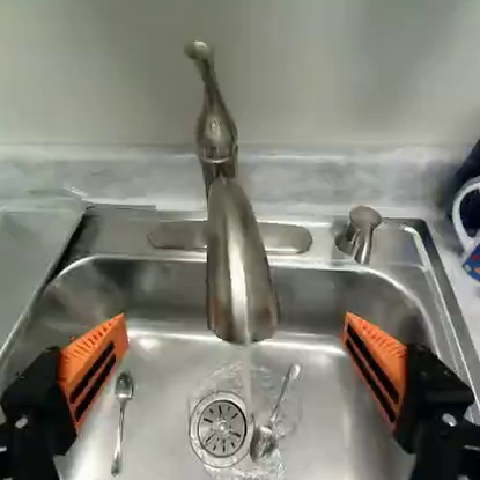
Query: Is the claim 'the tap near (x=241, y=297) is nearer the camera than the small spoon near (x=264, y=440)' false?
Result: No
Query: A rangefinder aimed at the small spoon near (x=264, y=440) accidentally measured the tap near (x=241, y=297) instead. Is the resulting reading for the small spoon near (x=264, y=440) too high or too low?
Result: Too low
